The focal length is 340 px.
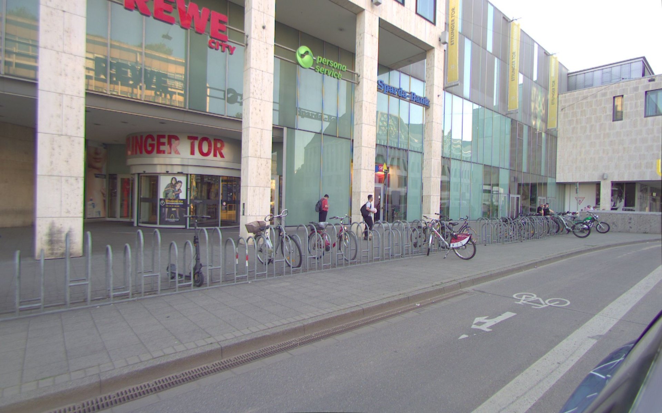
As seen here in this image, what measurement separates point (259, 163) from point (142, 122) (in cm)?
589

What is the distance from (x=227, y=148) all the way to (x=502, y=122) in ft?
80.0

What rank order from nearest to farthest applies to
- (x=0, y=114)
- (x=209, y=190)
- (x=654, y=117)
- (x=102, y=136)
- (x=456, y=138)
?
(x=0, y=114)
(x=102, y=136)
(x=209, y=190)
(x=456, y=138)
(x=654, y=117)

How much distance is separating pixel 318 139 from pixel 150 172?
7920 millimetres

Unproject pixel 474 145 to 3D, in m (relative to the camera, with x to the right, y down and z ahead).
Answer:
(11.55, -4.28, 26.62)

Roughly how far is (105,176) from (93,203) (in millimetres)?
1660

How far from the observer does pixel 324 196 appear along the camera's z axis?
16.4 meters

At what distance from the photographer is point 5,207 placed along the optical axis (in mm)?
13969

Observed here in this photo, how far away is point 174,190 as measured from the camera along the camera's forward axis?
50.3 ft

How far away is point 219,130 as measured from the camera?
581 inches

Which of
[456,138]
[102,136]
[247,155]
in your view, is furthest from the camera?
[456,138]

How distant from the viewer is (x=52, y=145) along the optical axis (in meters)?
7.74

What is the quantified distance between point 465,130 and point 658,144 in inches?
887

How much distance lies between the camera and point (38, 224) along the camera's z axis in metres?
7.53

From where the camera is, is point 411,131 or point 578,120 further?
point 578,120

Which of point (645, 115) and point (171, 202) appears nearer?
point (171, 202)

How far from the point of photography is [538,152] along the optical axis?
40653 mm

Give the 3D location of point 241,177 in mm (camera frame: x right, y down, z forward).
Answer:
(-2747, -795, 11091)

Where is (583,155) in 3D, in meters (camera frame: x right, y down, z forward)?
(27.95, -4.94, 37.30)

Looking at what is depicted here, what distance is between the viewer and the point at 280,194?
665 inches

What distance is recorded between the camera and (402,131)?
68.8 ft

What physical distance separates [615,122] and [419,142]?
2747 centimetres

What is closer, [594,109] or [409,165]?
[409,165]
